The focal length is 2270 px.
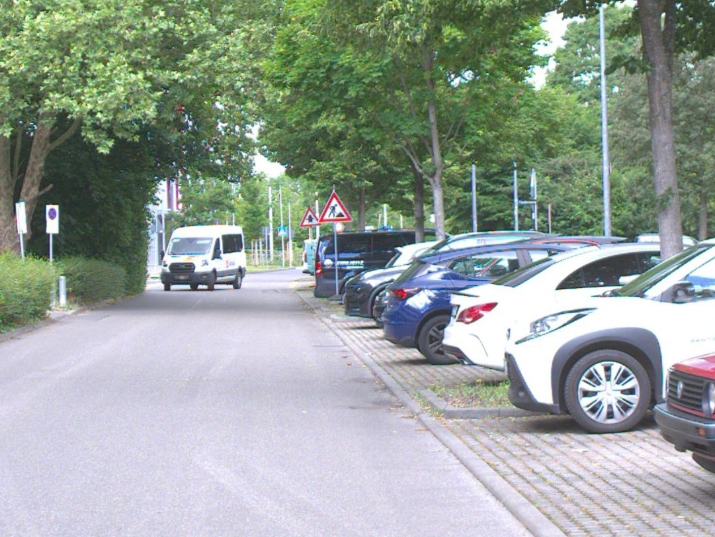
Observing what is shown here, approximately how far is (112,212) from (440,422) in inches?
1981

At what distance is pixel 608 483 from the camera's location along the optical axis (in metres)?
14.5

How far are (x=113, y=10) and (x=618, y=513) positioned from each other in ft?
139

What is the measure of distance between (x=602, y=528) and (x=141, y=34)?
42.1 m

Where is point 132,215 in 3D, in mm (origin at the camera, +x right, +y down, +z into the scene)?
(-6715, -1564, 67573)

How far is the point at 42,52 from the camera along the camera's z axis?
52.7 metres

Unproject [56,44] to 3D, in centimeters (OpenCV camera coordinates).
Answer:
(-715, -528, 5360)

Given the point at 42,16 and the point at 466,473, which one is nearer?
the point at 466,473

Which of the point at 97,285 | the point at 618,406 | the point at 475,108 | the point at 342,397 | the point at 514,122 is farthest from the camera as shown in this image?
the point at 97,285

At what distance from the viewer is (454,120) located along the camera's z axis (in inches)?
1837

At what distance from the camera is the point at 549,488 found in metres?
14.3

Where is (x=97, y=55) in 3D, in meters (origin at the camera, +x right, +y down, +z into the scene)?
(-6.08, -4.95, 52.83)

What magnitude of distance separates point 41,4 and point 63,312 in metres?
9.92

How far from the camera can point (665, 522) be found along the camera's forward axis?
12459 millimetres

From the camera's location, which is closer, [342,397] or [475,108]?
[342,397]

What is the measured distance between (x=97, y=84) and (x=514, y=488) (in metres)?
39.8

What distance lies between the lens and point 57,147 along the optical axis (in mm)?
59871

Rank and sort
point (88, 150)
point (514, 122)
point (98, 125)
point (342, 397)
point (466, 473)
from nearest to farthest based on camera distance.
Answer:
point (466, 473), point (342, 397), point (514, 122), point (98, 125), point (88, 150)

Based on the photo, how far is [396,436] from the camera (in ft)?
61.7

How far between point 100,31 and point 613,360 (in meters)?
37.1

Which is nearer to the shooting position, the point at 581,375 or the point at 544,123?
the point at 581,375

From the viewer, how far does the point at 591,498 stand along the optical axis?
1370 cm

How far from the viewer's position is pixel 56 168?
60.0 meters
